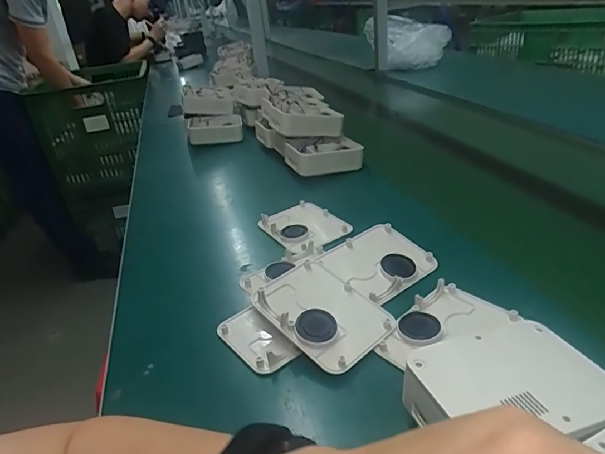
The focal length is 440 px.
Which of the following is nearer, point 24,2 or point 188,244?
point 188,244

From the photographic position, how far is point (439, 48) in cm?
157.6

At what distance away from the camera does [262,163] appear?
971 mm

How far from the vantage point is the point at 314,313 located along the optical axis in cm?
43.9

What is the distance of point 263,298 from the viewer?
44.4 centimetres

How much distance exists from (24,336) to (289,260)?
1.631 m

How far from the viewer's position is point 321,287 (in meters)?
0.477

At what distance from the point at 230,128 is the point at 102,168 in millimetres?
1124

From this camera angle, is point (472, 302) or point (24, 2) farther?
point (24, 2)

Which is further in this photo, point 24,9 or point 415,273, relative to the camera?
point 24,9

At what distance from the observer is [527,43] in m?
1.935

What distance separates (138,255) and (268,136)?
0.406 m

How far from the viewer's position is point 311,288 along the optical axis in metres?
0.477

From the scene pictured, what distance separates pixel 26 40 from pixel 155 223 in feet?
4.494

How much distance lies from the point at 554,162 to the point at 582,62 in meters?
1.100

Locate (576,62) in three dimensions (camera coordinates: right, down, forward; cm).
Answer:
(112.5, -67.4, 182.6)

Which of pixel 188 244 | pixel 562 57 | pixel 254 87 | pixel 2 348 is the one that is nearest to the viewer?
pixel 188 244

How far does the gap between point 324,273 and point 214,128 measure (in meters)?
0.680

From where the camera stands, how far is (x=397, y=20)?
1.606m

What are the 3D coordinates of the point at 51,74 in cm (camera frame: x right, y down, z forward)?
(-103.2, -62.6, 182.6)

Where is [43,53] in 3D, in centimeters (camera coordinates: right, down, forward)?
(-97.3, -65.2, 167.0)

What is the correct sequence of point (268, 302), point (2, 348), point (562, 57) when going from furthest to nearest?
1. point (562, 57)
2. point (2, 348)
3. point (268, 302)

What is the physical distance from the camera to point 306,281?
1.584 ft
